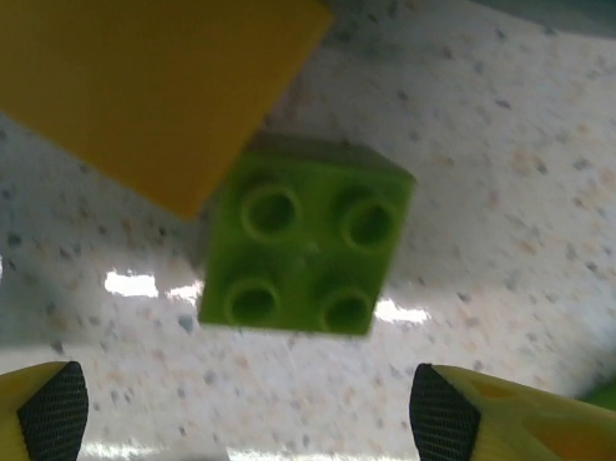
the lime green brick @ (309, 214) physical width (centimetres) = 3
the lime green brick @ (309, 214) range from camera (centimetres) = 8
